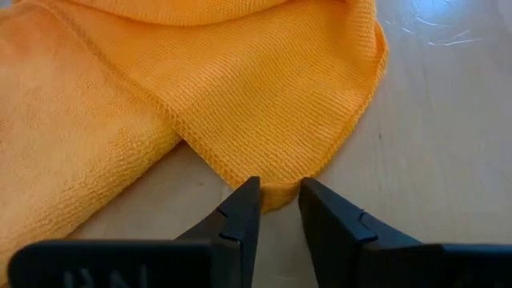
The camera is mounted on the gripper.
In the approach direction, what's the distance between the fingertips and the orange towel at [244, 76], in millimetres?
40 millimetres

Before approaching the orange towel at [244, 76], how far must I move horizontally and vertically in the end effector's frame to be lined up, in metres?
0.017 metres left, 0.044 metres up

